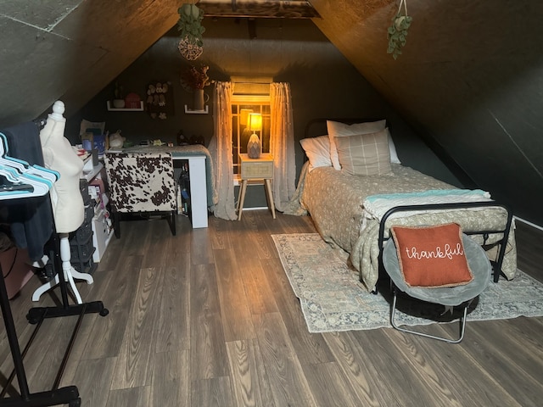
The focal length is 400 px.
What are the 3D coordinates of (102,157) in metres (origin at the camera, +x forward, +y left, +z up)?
(3.71, 1.58, 0.43)

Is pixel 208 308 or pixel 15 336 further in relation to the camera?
pixel 208 308

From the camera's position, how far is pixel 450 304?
7.23ft

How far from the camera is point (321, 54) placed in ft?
14.4

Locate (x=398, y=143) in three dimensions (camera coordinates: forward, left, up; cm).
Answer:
(488, -156, 73)

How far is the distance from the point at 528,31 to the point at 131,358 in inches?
108

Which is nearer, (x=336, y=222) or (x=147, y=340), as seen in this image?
(x=147, y=340)

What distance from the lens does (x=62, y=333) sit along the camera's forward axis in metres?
2.33

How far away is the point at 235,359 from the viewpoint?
85.0 inches

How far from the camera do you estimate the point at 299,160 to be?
4691 millimetres

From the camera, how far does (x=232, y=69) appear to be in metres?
4.30

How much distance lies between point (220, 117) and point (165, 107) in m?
0.63

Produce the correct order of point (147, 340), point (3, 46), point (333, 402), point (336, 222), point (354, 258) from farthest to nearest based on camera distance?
point (336, 222)
point (354, 258)
point (147, 340)
point (333, 402)
point (3, 46)

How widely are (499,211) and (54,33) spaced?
288cm

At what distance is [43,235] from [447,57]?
2.85 metres

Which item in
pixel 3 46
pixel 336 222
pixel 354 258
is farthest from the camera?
pixel 336 222

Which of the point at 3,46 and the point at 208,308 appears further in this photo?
the point at 208,308

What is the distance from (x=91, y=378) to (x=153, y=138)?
2.88m

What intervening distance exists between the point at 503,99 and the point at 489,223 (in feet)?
2.88

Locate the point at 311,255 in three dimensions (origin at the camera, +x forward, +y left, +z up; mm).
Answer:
(3400, -345, -447)

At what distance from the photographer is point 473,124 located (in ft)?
11.3

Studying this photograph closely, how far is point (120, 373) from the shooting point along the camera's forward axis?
2033mm

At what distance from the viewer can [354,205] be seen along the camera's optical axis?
318 cm
